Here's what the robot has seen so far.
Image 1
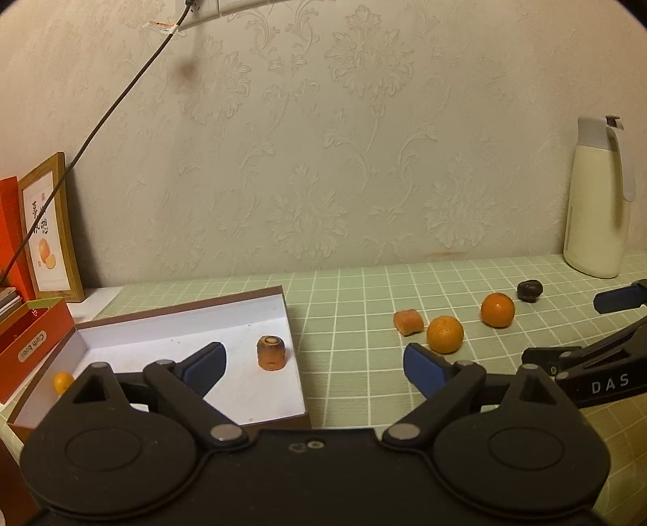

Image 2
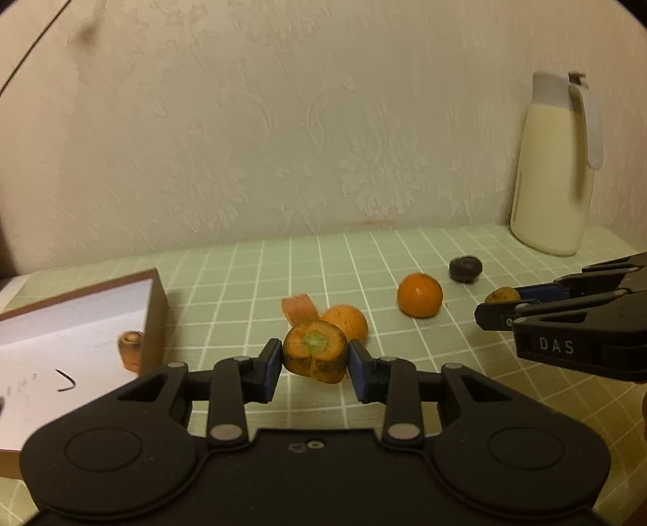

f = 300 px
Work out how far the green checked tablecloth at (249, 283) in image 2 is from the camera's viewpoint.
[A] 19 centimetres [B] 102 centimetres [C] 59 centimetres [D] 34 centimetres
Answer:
D
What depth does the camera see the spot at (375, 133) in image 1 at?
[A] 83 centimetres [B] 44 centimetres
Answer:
B
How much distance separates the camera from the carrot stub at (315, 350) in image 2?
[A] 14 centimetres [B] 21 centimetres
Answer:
A
